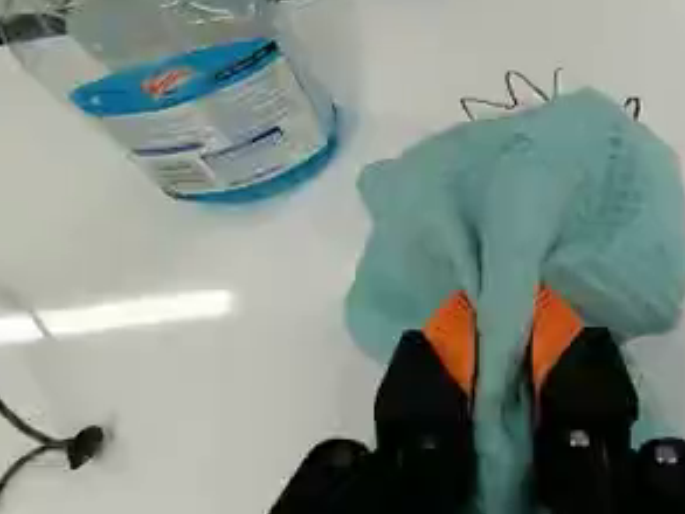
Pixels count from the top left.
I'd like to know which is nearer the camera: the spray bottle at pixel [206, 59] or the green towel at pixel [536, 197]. The green towel
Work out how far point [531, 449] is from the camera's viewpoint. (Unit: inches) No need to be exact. About 5 in
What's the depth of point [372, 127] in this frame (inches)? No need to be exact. About 15 in
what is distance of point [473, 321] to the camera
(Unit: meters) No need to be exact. About 0.13 m
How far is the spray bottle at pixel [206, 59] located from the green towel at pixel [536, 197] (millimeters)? About 187 mm
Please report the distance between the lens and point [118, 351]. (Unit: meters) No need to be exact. About 0.36 m
